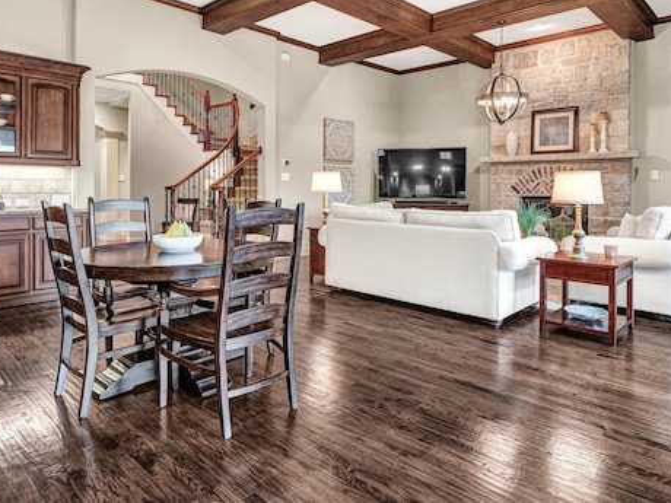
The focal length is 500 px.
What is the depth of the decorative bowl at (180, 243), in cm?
267.2
